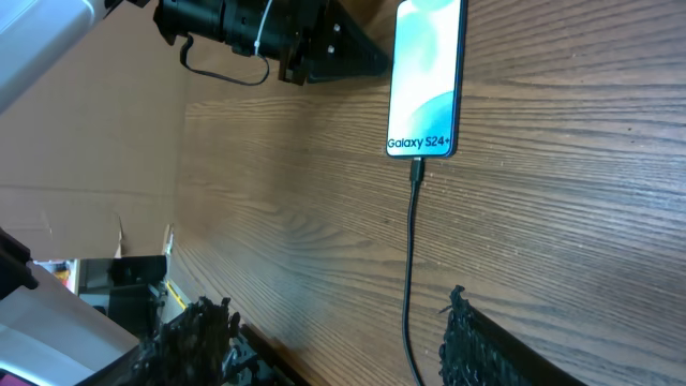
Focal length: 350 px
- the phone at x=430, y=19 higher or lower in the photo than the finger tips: higher
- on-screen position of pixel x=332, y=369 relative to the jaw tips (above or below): below
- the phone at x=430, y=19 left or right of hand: right
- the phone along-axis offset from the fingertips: 11.4 in
